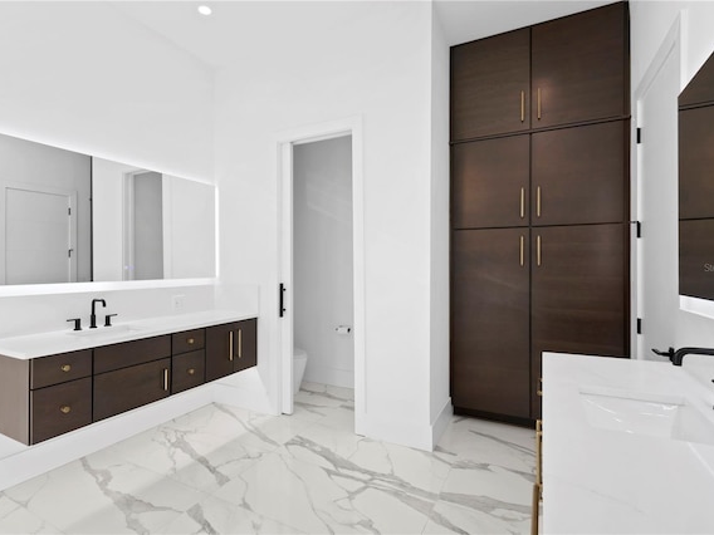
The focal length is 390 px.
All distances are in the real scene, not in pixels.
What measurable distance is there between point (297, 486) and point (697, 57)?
2.58 meters

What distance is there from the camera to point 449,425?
9.40ft

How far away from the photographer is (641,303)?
2.44 meters

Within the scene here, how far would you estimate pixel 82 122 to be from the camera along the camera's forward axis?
95.6 inches

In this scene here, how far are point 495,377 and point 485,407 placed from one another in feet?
0.80

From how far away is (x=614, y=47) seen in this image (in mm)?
2551

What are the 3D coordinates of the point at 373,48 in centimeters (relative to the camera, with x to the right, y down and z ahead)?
(12, -151, 268)

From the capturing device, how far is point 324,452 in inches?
97.1

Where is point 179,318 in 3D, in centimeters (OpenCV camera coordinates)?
(-138, 39, 296)

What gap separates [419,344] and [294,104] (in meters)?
2.03

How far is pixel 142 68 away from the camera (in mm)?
2788

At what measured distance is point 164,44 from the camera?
9.60ft

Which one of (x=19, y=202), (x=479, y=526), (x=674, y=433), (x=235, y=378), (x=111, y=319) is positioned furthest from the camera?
(x=235, y=378)

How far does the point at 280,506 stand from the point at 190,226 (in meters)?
2.21

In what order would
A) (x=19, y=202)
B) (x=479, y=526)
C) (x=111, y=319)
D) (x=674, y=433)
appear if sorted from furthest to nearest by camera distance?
1. (x=111, y=319)
2. (x=19, y=202)
3. (x=479, y=526)
4. (x=674, y=433)

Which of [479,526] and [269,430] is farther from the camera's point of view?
[269,430]

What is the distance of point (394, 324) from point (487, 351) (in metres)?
0.80

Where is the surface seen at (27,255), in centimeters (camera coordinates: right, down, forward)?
(-186, -7, 214)

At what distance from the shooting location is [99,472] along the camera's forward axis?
2203 mm

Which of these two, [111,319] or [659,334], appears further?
[111,319]

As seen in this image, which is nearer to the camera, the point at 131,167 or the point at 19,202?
the point at 19,202

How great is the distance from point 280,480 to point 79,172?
7.35 feet

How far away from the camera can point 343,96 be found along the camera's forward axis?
2792 mm
